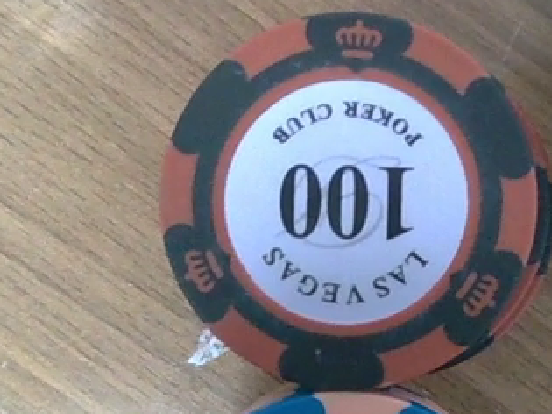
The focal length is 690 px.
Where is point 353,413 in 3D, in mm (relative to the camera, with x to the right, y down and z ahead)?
(8, 23, 73)

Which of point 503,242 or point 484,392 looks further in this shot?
point 484,392

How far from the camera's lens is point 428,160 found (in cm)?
7.1

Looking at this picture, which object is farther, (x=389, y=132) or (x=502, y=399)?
(x=502, y=399)

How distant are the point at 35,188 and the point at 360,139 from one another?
0.07 m

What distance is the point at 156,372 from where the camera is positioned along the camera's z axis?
11.5cm

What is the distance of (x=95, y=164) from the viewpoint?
0.12 metres

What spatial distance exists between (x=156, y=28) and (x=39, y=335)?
55 millimetres

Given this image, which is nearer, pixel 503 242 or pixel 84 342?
pixel 503 242

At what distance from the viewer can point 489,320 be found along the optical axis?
0.227 ft

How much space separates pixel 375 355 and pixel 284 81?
30 mm

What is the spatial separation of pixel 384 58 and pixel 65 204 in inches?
2.66

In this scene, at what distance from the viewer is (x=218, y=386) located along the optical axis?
0.373 ft

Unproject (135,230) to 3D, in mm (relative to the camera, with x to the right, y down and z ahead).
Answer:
(-23, 4, 117)

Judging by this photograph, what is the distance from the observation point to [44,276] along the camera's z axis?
0.390 ft

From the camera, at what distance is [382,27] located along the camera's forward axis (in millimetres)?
73

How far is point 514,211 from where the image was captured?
2.70 inches

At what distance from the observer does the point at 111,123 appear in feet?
0.39

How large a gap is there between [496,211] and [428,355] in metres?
0.02

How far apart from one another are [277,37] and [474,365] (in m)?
0.06

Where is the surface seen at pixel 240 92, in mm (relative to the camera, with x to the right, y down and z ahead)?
(-4, -12, 74)
